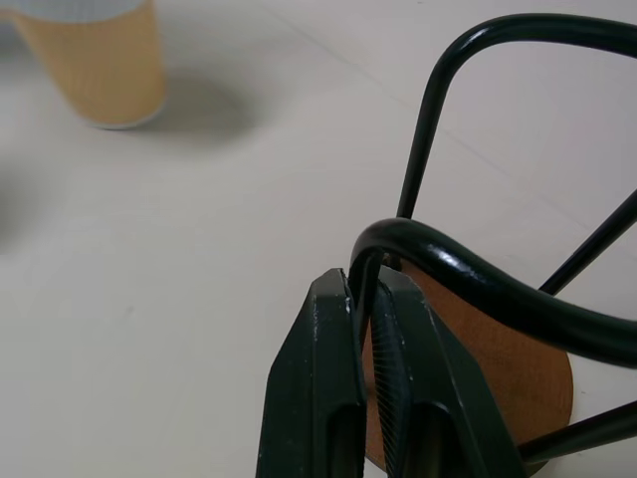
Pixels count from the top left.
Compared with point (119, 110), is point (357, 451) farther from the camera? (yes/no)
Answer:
no
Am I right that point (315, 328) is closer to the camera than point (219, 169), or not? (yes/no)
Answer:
yes
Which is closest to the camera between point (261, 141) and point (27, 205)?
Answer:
point (27, 205)
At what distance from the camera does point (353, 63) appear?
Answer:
roughly 292 mm
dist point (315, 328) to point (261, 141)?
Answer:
roughly 186 mm
